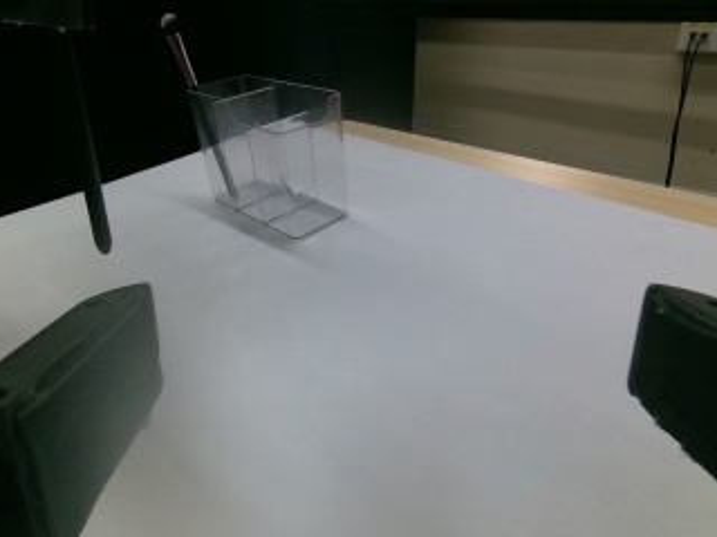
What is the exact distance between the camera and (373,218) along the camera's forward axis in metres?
0.40

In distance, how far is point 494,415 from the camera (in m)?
0.23

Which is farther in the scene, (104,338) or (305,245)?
(305,245)

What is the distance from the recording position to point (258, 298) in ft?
1.04

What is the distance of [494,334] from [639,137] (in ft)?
4.41

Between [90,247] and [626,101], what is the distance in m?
1.40

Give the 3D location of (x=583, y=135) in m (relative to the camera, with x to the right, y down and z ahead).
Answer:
(0.664, -0.394, 1.445)

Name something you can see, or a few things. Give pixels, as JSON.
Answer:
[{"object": "clear organizer", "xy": [274, 153]}]

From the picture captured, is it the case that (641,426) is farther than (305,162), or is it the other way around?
(305,162)

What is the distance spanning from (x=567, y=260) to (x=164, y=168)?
1.405 ft

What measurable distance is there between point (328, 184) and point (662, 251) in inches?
9.39

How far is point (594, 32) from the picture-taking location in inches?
51.48

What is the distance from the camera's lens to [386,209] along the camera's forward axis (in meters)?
0.41

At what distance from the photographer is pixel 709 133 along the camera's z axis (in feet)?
4.09

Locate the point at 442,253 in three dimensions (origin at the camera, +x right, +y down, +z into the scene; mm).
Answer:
(59, -10, 347)

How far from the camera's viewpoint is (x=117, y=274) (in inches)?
13.98

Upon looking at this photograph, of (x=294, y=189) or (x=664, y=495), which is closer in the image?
(x=664, y=495)

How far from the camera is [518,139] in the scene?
1584 mm
